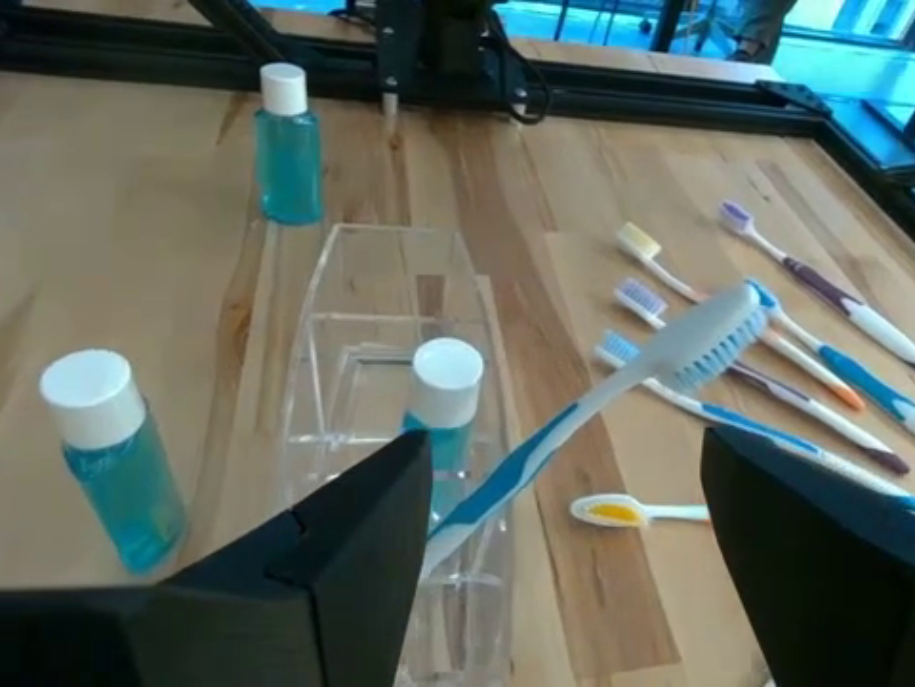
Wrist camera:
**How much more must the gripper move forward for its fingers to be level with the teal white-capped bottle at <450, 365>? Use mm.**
About 85 mm, forward only.

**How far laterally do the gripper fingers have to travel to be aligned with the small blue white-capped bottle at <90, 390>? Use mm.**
Roughly 132 mm left.

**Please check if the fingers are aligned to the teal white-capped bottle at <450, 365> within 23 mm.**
Nope

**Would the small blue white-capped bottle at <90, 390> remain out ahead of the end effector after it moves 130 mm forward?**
Nope

